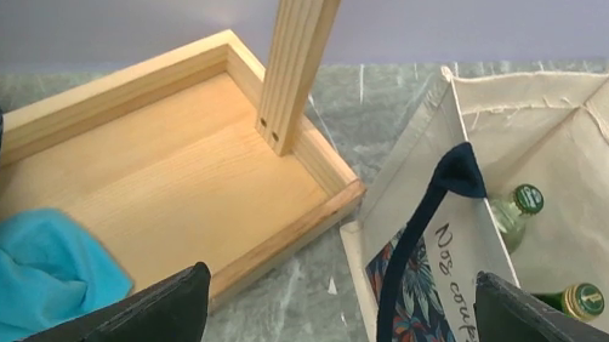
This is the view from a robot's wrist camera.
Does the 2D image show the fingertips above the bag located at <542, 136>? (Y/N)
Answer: N
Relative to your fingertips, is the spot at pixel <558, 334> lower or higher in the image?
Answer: lower
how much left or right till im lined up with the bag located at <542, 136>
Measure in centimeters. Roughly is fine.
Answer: right by 15 cm
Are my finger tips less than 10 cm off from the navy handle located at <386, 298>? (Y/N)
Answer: N
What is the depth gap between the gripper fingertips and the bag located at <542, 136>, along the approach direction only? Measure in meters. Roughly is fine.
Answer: around 0.22 m
